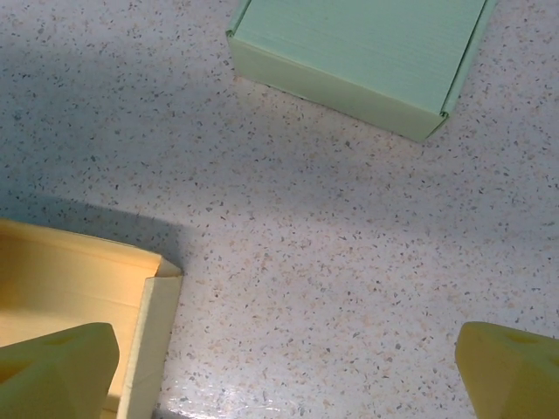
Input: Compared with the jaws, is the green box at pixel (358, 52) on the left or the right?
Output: right
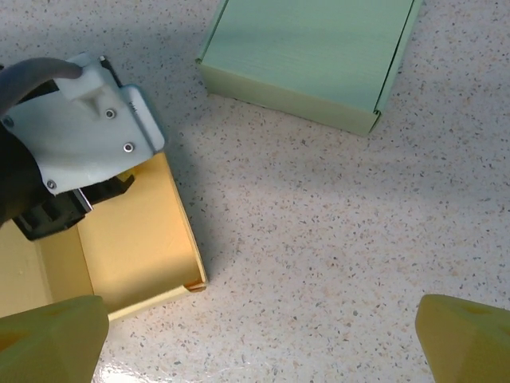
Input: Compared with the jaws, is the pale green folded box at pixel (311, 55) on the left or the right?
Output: right
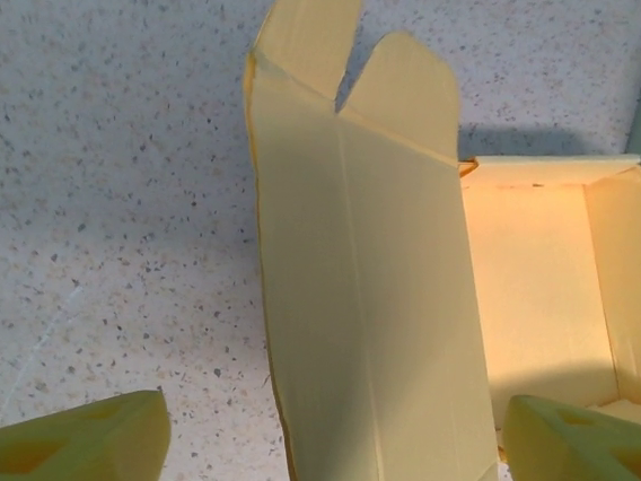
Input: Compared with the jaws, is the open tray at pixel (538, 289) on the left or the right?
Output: right
